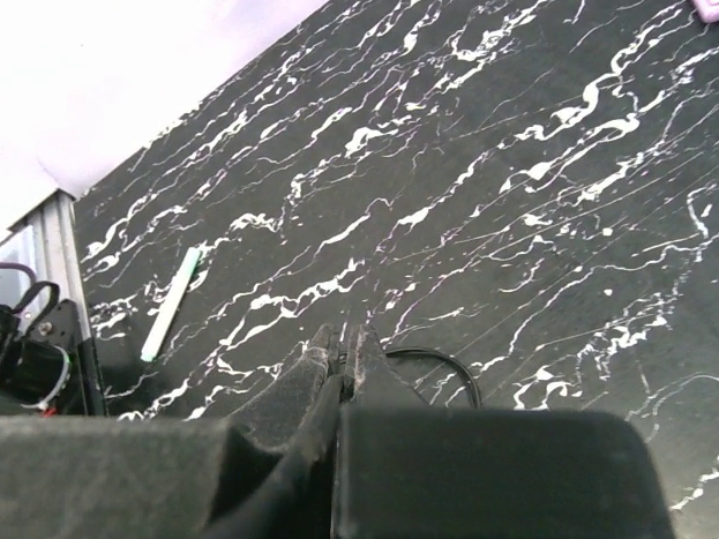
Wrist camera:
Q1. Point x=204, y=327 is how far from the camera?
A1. Around 48.2 centimeters

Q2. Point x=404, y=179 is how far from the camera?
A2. Around 46.6 centimeters

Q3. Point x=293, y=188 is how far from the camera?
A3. Around 52.2 centimeters

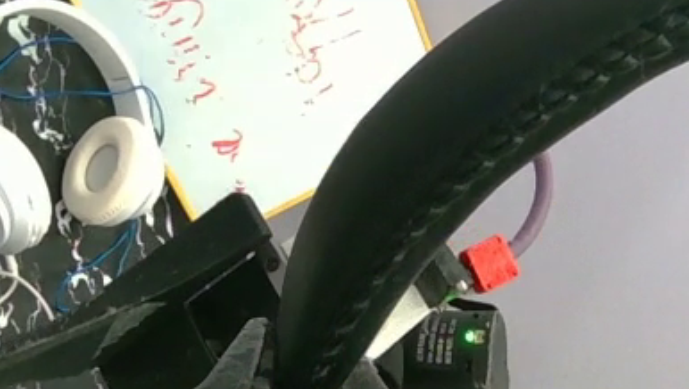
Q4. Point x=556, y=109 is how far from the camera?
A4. Around 9.0 centimeters

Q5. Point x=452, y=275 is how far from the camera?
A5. Around 28.6 centimeters

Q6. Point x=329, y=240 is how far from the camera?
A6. Around 10.2 centimeters

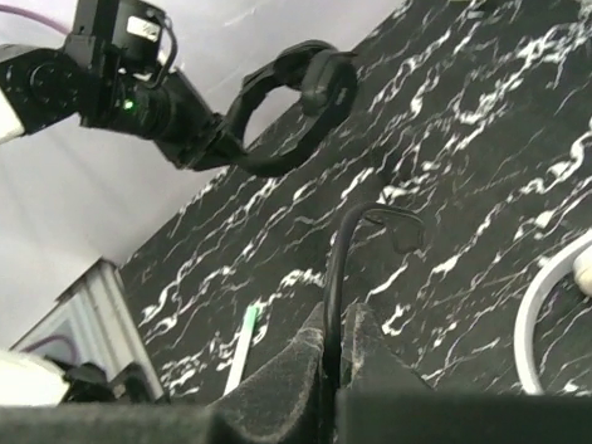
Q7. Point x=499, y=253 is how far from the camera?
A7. Around 53.5 centimeters

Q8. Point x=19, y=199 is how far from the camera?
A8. Around 75.8 centimeters

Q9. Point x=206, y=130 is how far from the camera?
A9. Around 56.6 centimeters

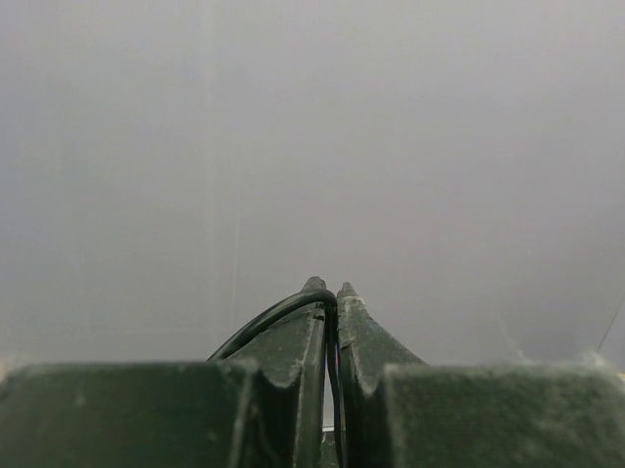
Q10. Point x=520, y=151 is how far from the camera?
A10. Around 65.6 centimeters

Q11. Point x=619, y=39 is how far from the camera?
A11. Around 59.2 centimeters

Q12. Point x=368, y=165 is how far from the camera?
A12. Around 63.2 centimeters

